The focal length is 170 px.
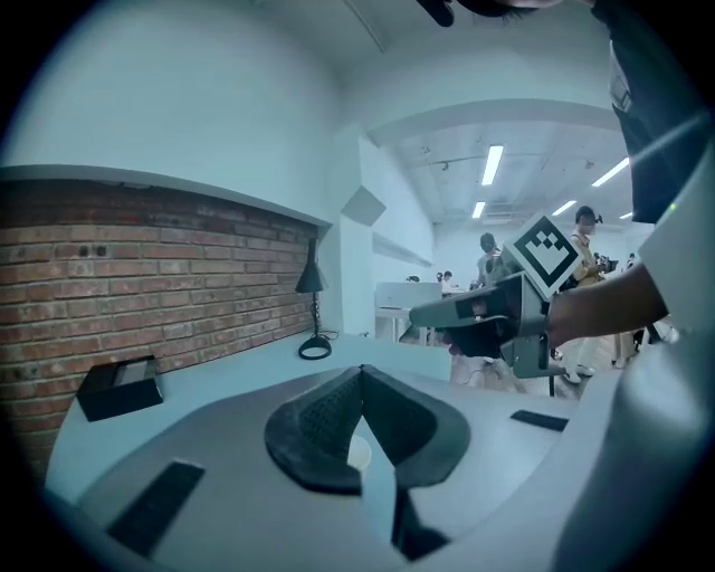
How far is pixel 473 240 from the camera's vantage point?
4459 millimetres

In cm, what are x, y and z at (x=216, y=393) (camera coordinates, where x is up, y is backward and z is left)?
(-32.9, -35.6, 42.5)

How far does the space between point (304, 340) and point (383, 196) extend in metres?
1.116

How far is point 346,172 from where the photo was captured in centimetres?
93.6

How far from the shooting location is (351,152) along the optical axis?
0.915 metres

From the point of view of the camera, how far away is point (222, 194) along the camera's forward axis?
511mm

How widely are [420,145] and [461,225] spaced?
133.48 inches

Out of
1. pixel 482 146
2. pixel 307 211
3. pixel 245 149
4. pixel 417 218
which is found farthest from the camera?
pixel 417 218

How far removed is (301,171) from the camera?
78.9 centimetres

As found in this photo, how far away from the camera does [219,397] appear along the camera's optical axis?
0.347 meters

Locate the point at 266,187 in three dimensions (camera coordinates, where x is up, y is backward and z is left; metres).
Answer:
(0.423, -0.627, 0.407)

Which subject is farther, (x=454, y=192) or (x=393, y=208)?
(x=454, y=192)

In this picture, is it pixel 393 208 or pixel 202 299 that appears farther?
pixel 393 208

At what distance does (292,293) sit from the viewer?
921 mm

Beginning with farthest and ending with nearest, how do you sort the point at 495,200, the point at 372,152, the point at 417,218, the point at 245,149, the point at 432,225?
the point at 432,225 > the point at 495,200 > the point at 417,218 > the point at 372,152 > the point at 245,149

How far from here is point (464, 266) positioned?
4.570 meters

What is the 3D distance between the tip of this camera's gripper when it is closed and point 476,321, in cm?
11.8

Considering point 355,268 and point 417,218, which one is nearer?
point 355,268

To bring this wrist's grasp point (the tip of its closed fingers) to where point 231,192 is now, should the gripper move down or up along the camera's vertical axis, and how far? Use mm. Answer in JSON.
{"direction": "up", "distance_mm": 403}

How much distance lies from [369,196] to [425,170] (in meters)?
2.561

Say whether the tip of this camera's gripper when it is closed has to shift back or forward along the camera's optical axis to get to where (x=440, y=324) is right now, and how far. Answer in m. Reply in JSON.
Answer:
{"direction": "forward", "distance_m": 0.064}

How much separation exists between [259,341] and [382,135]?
1.572 m

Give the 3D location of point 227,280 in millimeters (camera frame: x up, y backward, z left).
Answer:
(10, -615, 564)

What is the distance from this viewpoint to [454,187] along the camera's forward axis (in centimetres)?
319.1

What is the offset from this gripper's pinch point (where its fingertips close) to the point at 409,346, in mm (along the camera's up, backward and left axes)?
(-242, -627, -225)

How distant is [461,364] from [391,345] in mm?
1633

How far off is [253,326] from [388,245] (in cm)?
171.7
